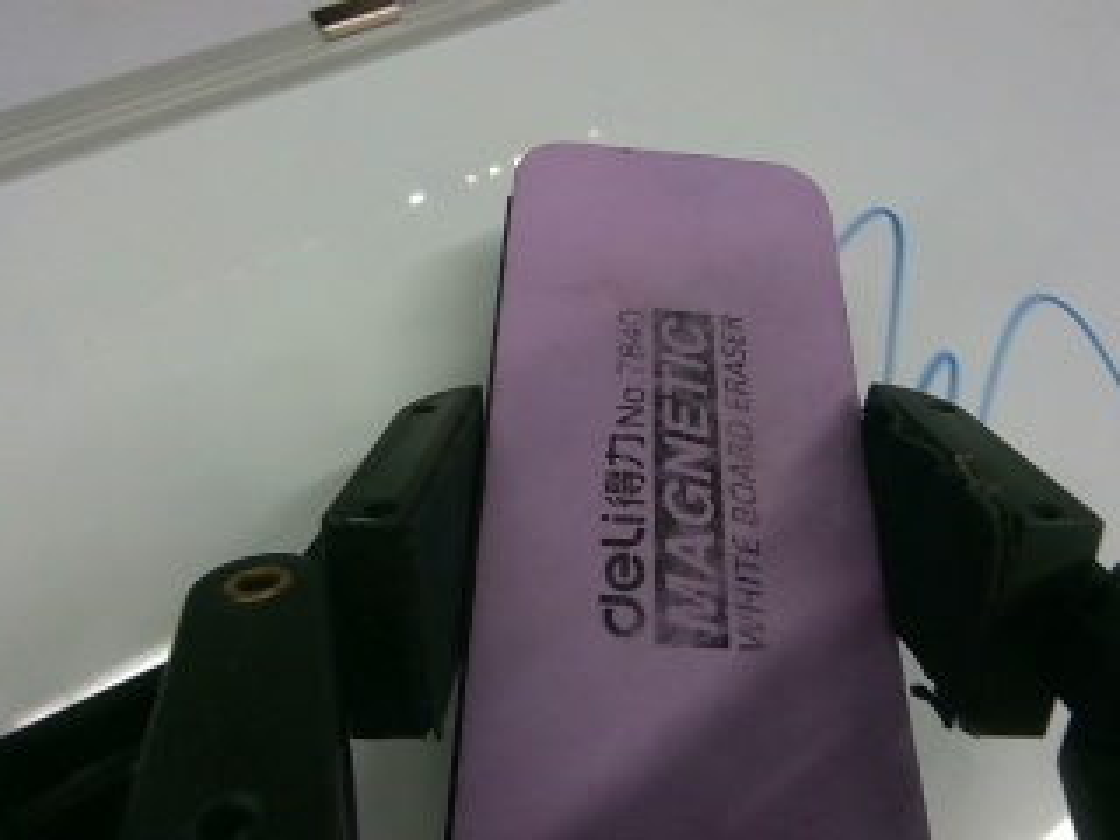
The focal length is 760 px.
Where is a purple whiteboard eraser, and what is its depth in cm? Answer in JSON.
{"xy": [687, 691], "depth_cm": 7.7}
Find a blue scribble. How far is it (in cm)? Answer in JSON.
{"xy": [943, 365], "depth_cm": 14.4}
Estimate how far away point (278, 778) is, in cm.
4.7
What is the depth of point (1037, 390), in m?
0.143
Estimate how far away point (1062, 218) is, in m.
0.166
